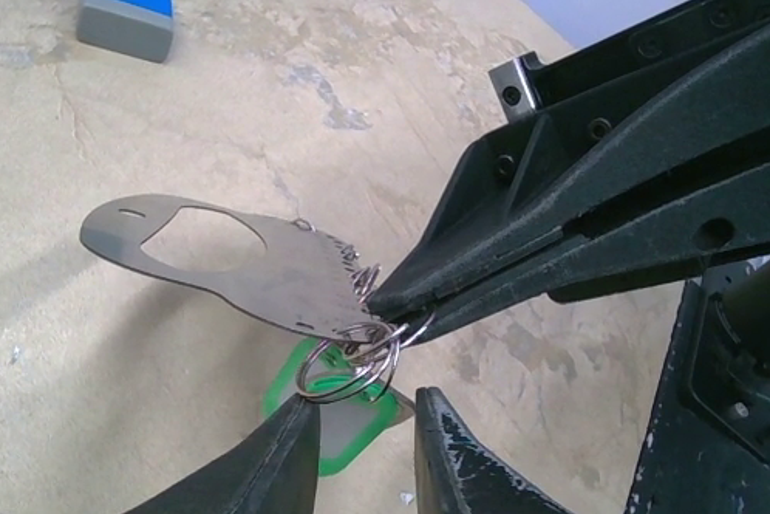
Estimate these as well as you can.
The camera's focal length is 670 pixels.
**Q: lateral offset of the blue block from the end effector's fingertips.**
12.6 cm to the left

